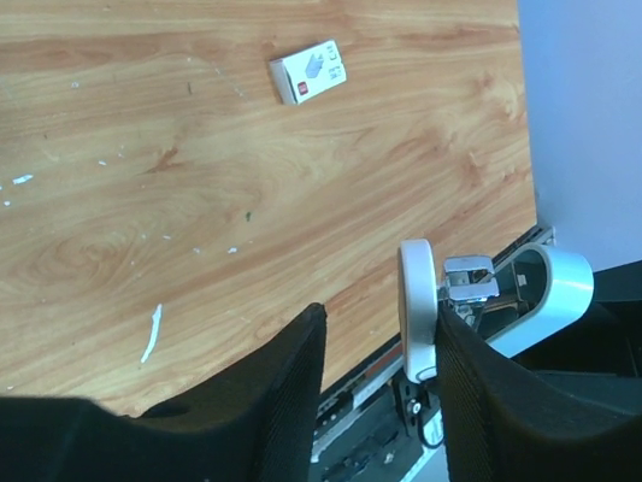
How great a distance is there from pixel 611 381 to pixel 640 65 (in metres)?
0.563

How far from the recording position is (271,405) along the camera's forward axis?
0.263 feet

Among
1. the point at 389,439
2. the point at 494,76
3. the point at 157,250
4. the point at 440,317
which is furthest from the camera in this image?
the point at 494,76

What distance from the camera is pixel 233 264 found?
13.81 inches

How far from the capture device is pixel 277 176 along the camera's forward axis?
373 millimetres

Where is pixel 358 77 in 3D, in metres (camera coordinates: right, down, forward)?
(0.031, -0.133, 0.426)

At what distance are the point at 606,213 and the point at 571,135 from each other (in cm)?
11.8

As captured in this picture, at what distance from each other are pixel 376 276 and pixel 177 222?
19.4 centimetres

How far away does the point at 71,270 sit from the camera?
0.282m

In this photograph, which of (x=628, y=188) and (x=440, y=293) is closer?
(x=440, y=293)

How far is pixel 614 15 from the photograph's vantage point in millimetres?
581

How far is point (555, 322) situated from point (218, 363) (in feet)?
0.826

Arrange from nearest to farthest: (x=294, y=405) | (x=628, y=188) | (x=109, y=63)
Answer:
(x=294, y=405) → (x=109, y=63) → (x=628, y=188)

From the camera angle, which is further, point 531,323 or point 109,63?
point 109,63

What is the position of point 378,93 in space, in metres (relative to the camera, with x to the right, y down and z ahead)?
(0.050, -0.126, 0.445)

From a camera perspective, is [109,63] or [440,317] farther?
[109,63]

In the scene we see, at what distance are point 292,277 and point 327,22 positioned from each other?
19.5cm

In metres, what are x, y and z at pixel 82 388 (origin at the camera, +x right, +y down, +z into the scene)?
(-0.125, 0.078, 0.288)

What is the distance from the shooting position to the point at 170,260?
0.319 metres

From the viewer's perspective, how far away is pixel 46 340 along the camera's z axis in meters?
0.275

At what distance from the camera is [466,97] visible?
1.799 ft

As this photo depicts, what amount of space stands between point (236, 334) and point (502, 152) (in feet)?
1.366

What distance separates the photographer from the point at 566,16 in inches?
24.26
